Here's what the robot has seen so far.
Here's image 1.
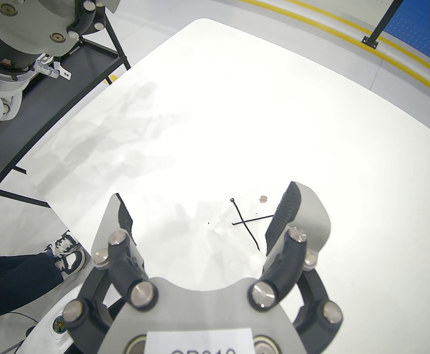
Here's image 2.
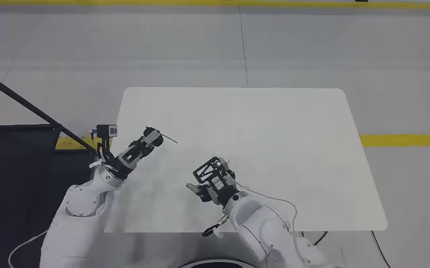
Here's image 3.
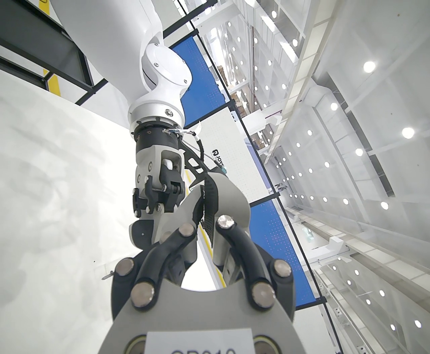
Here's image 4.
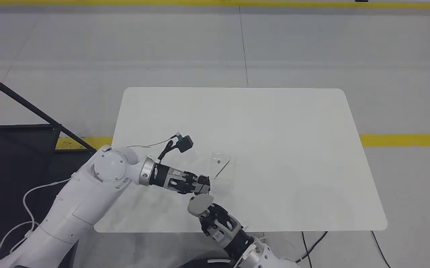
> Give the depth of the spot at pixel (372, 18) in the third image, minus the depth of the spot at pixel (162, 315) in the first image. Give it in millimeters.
1541 millimetres
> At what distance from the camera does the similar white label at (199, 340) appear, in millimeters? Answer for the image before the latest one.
44 millimetres
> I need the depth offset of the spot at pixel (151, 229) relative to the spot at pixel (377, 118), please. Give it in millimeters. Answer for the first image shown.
-80 millimetres
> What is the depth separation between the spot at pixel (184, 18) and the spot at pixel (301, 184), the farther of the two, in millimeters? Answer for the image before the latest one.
4278 millimetres
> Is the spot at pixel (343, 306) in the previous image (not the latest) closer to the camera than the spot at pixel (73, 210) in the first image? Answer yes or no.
no
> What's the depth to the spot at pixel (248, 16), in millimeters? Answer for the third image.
3209 millimetres
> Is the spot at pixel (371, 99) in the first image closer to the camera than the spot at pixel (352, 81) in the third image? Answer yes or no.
yes
